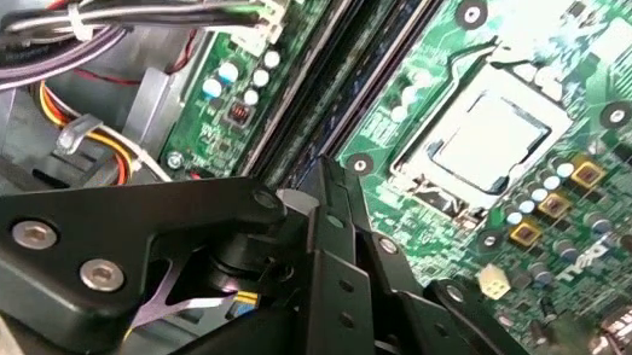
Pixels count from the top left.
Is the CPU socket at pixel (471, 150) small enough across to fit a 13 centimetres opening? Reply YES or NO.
YES
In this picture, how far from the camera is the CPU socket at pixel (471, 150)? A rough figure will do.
20 centimetres
